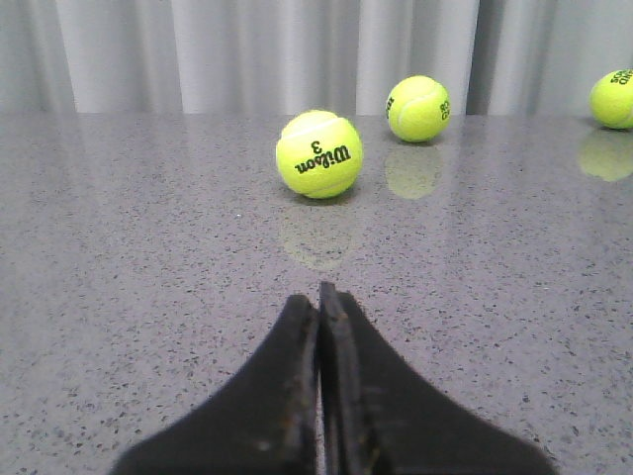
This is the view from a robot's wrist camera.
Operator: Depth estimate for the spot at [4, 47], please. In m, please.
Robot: 0.630 m
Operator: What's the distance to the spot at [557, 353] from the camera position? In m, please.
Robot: 0.224 m
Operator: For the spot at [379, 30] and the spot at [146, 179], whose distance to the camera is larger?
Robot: The spot at [379, 30]
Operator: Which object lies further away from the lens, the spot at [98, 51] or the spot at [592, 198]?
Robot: The spot at [98, 51]
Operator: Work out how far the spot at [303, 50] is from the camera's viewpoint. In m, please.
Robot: 0.620 m
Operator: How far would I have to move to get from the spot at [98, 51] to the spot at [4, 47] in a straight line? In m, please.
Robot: 0.123 m
